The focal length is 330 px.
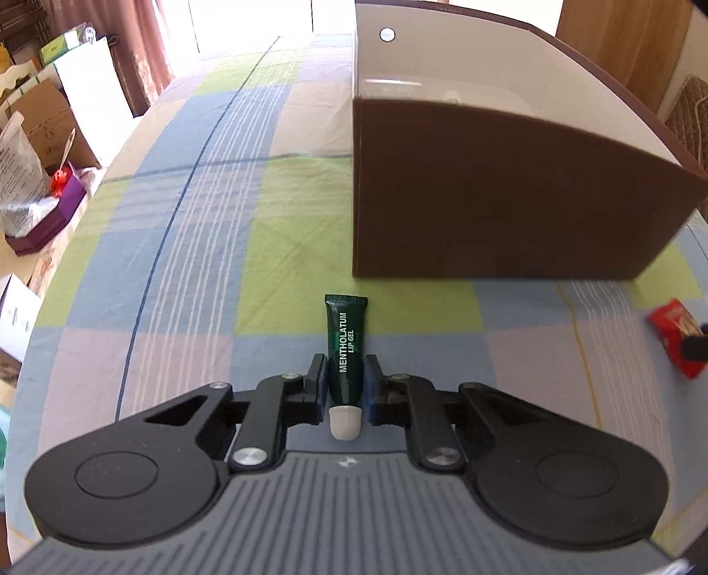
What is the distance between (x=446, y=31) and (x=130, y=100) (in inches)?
56.98

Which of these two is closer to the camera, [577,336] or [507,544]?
[507,544]

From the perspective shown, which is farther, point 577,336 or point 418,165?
point 577,336

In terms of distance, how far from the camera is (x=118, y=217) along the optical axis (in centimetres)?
24.0

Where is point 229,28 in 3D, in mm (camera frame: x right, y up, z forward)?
(-621, 1340, 1267)

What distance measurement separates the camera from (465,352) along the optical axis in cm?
17.5

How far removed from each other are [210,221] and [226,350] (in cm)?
10.8

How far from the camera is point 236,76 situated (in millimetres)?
391

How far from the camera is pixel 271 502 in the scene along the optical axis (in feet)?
0.154

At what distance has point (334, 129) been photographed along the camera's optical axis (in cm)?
29.9

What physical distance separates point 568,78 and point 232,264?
0.387 m

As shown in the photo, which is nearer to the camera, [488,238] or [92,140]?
[488,238]

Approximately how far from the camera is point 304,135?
29.4cm

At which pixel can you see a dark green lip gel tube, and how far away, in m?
(348, 336), 0.155 m

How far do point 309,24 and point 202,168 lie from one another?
1.497m

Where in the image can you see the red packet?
[675,339]

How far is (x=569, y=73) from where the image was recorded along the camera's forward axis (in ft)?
0.801

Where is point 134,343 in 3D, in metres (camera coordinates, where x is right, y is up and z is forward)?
(-0.135, -0.038, 0.175)

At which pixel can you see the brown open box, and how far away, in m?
(487, 190), 0.137 m

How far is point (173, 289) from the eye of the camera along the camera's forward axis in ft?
0.650
